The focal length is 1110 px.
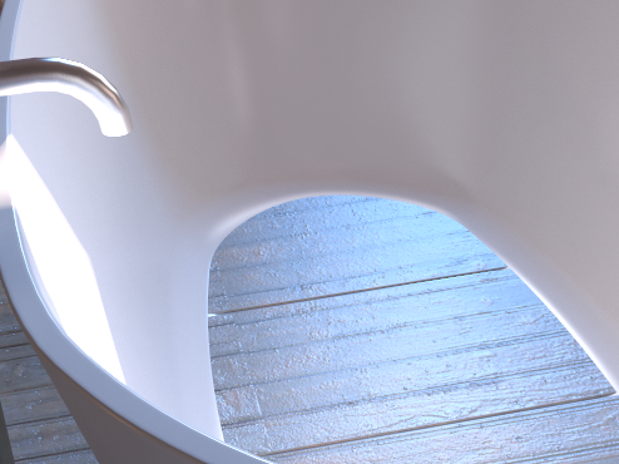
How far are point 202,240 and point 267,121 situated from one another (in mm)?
352

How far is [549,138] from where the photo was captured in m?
2.20

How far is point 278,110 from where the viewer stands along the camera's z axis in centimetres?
249

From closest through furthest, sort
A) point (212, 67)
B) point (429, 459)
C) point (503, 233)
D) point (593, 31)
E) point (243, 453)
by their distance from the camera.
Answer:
1. point (243, 453)
2. point (429, 459)
3. point (593, 31)
4. point (503, 233)
5. point (212, 67)

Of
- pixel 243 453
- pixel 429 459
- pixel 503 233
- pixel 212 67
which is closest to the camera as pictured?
pixel 243 453

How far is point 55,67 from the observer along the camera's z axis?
117 cm

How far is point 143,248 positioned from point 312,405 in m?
0.44

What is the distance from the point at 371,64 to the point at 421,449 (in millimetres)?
1003

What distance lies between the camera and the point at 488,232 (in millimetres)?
2284

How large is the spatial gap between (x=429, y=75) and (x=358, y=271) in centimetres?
51

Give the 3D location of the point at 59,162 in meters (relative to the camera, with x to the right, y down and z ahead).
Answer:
(-0.36, -0.10, 1.60)

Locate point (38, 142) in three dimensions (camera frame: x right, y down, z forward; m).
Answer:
(-0.37, -0.12, 1.48)

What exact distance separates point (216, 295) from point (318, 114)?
1.85 ft

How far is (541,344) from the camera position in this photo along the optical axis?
1.99 m

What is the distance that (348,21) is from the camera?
8.12 ft

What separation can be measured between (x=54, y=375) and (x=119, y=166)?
113 cm

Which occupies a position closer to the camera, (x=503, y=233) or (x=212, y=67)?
(x=503, y=233)

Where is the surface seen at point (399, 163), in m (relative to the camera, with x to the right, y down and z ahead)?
(0.20, -0.15, 2.46)

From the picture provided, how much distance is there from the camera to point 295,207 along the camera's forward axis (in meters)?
2.41

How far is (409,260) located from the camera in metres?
2.22

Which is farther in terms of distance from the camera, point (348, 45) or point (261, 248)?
point (348, 45)

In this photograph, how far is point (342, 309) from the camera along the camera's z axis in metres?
2.09

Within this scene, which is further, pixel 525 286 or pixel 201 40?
pixel 201 40
